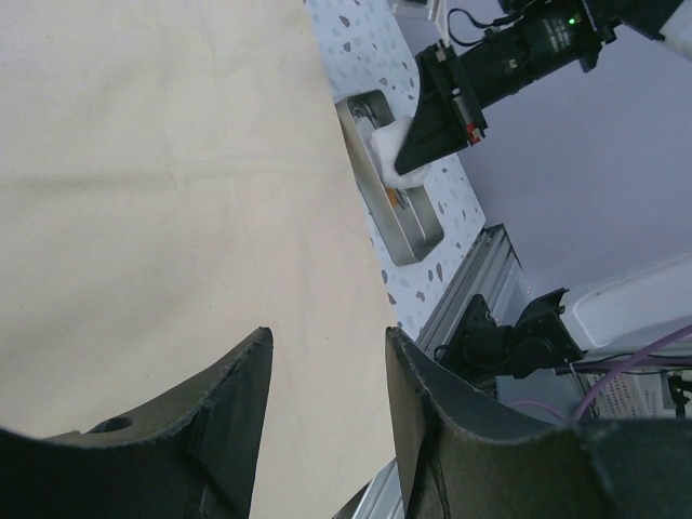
What's the z-distance of point (x=104, y=341) from the camera?

approximately 9.7 inches

Point (x=216, y=372) to point (x=393, y=464), how far?

approximately 14.3 inches

does the camera sit more than 7.2 inches from point (x=216, y=372)

no

How far off is point (x=393, y=464) from whoever took this picture?

approximately 16.3 inches

Please tell me the depth of point (x=226, y=174) as seen from the camera.

approximately 13.3 inches

am i right that point (x=581, y=381) is further from camera than point (x=36, y=361)

yes

